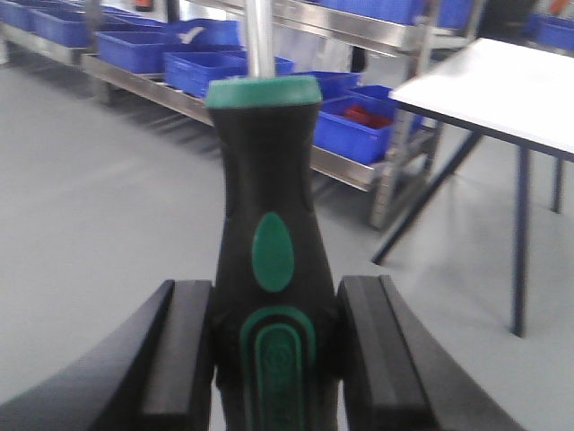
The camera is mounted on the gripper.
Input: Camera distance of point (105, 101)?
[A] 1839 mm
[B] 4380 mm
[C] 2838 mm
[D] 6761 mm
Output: C
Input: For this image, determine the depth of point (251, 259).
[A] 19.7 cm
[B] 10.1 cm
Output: B
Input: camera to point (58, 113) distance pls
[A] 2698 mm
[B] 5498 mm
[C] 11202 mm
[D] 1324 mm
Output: A
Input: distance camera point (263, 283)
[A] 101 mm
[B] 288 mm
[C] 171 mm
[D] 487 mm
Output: A
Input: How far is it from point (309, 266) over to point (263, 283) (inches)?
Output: 0.5 in
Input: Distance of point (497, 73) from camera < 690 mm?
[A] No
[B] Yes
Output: A
